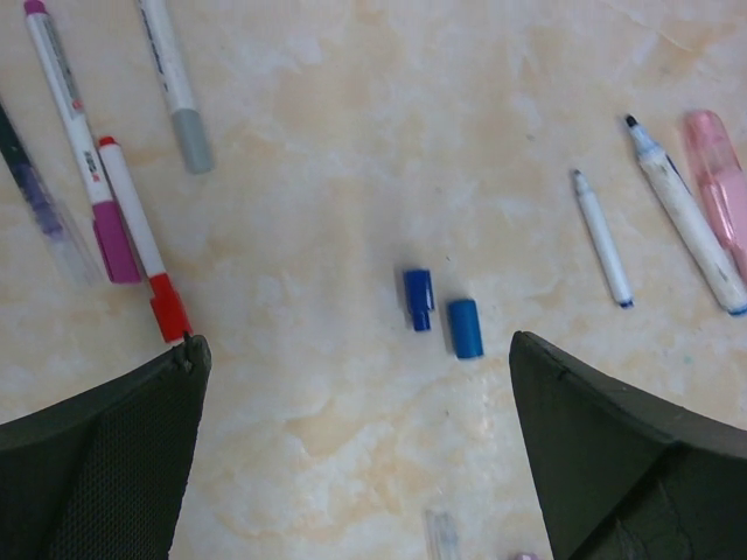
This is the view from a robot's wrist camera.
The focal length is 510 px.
[request] Is the small grey cap at <188, 125> left or right of the robot hand? Reply in plain English.
[reply] Left!
[request] Is the red cap at <167, 303> left or right of the robot hand? Reply in plain English.
[reply] Left!
[request] Is the pink cap at <724, 189> left or right of the robot hand? Reply in plain English.
[reply] Right!
[request] In the approach direction, what's the distance between the fingertips and the pink cap at <724, 189>? Reply in plain English.
[reply] 15.3 cm from the fingertips.
